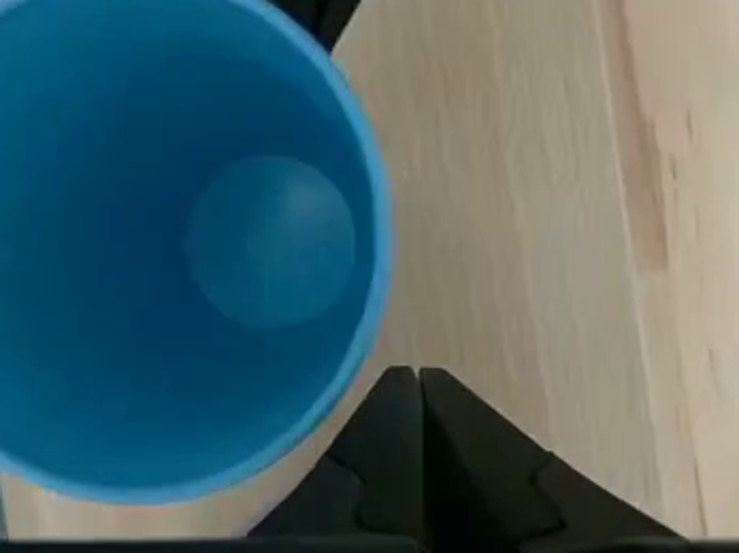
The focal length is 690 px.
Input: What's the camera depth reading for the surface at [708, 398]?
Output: The camera is 0.336 m from the surface at [708, 398].
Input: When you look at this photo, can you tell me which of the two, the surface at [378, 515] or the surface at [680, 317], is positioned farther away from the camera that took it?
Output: I'd go with the surface at [680, 317].
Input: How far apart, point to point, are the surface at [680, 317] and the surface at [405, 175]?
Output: Somewhere around 0.201 m.
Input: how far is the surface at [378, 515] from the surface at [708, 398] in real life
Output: I'd say 0.321 m.
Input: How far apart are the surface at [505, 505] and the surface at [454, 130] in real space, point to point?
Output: Best guess: 0.148 m.
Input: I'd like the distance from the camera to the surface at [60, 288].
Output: 0.135 m or so.
